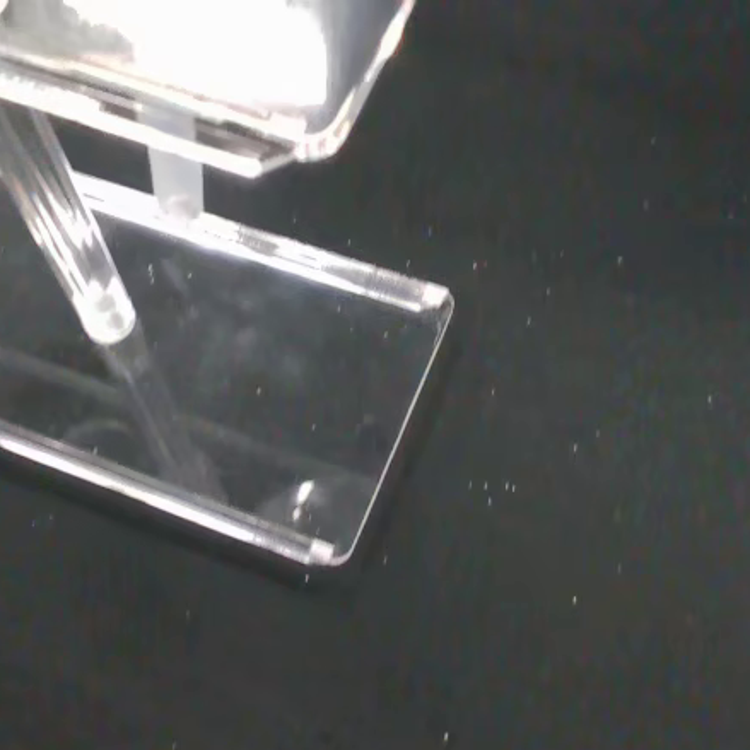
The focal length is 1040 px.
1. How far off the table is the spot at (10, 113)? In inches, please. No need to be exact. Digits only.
4
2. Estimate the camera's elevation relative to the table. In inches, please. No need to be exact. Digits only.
11
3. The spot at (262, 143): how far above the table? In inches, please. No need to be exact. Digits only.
7
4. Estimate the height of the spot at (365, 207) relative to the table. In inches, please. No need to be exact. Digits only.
0
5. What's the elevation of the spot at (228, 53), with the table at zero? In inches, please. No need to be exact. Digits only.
7
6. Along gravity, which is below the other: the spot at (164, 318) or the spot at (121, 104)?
spot at (164, 318)
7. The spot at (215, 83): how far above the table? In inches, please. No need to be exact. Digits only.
7
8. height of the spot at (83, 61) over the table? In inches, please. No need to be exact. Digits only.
7
